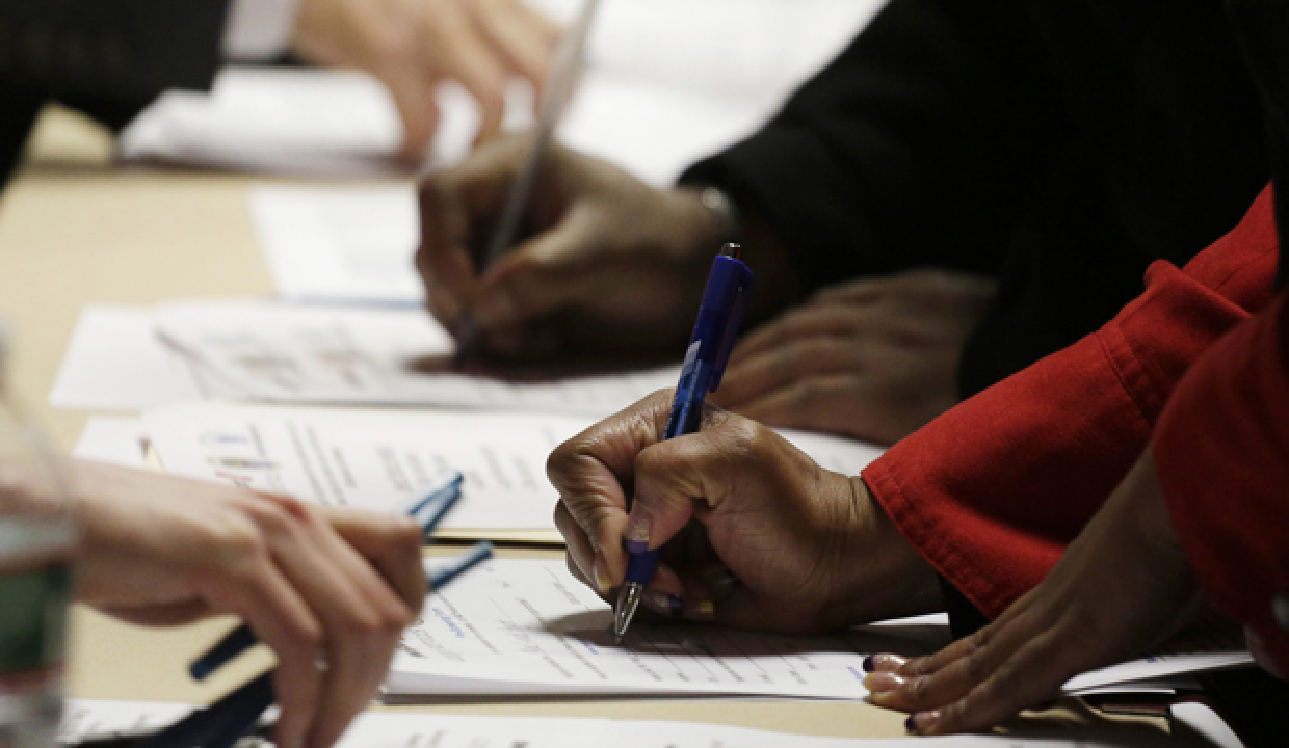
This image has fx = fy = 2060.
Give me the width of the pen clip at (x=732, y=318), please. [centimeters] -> 0.5cm.
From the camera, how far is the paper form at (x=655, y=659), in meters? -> 0.648m.
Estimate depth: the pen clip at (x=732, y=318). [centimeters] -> 65.9cm.
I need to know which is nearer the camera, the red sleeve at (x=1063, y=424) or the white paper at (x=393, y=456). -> The red sleeve.
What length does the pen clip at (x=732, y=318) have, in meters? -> 0.042m.
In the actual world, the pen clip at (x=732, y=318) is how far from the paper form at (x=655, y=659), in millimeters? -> 111mm.
